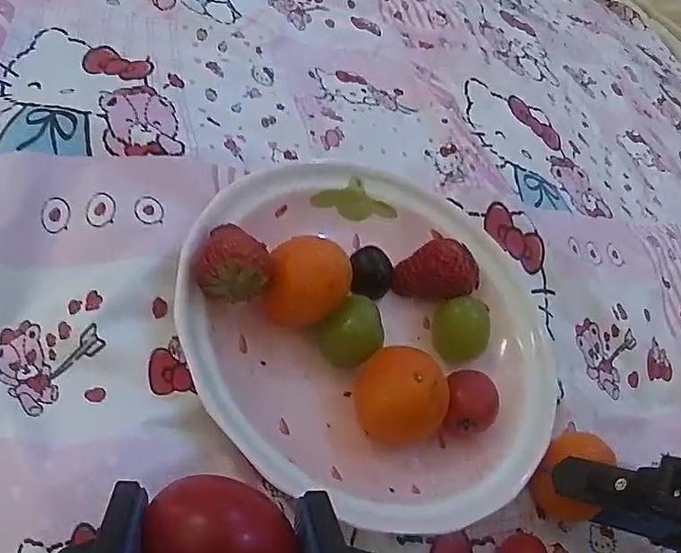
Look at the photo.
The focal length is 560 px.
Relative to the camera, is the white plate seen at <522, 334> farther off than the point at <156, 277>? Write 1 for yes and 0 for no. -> 1
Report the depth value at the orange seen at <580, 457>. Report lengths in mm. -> 242 millimetres
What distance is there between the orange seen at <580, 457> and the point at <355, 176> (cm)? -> 19.0 centimetres
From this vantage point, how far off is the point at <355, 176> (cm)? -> 31.3 centimetres
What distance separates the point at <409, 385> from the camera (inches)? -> 9.1 inches
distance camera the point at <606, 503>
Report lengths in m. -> 0.208 metres
